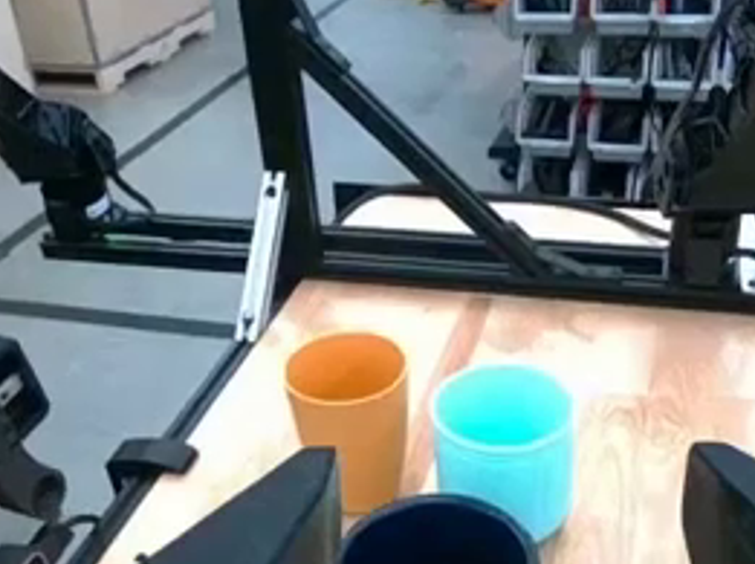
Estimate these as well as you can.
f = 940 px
Reading this image like a line of Arabic text, which would you reach first, the light blue mug or the cup?
the light blue mug
If the light blue mug rolls and bumps the cup, does the cup get pushed left or right as the camera sees it?
left
